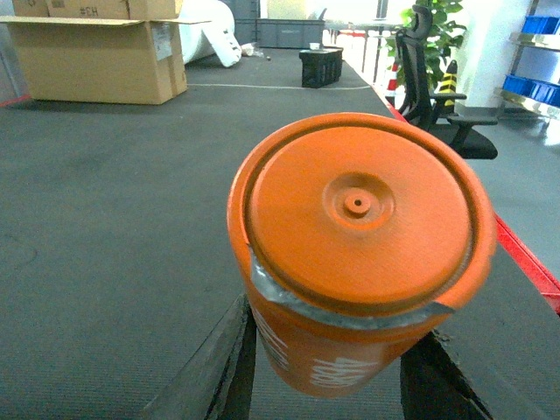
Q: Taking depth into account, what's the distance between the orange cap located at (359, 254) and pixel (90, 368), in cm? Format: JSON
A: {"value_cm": 35.6}
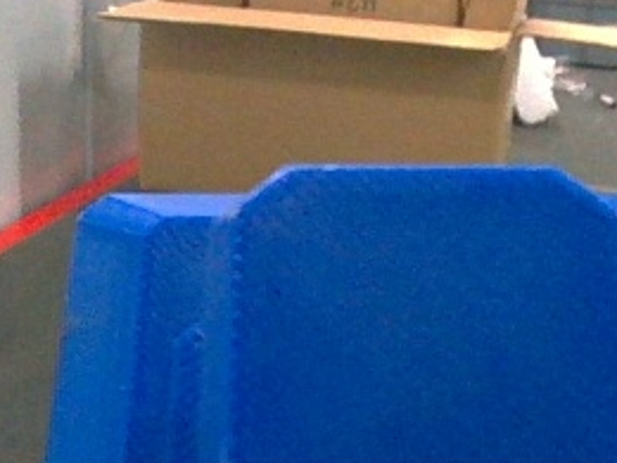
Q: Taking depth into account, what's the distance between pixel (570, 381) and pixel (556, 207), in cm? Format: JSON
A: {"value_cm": 1.3}
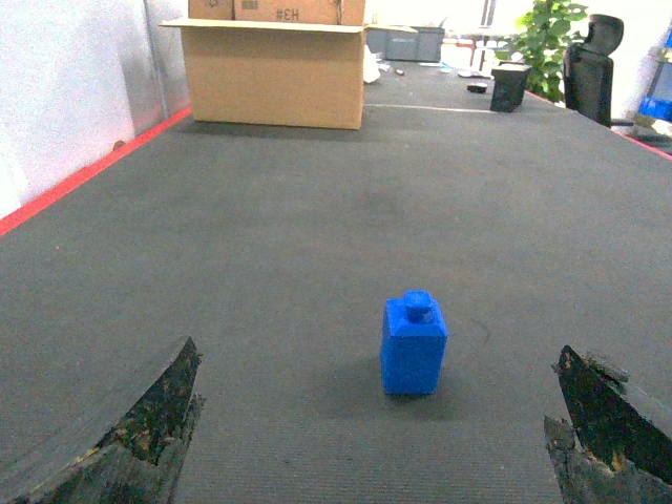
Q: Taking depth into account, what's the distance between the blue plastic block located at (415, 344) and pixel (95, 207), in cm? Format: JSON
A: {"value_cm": 58.8}
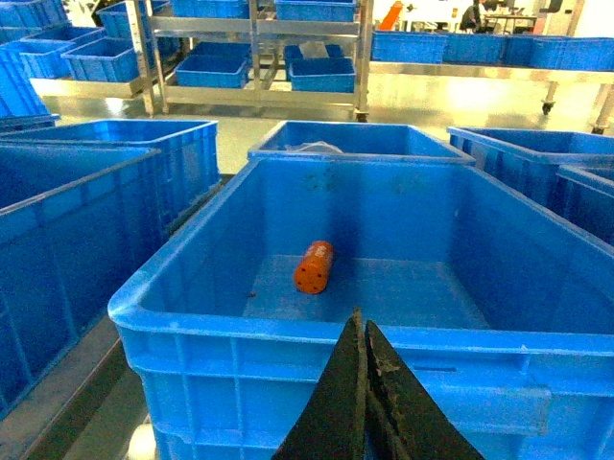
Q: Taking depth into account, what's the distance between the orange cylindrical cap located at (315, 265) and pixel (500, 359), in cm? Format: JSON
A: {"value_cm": 33.6}
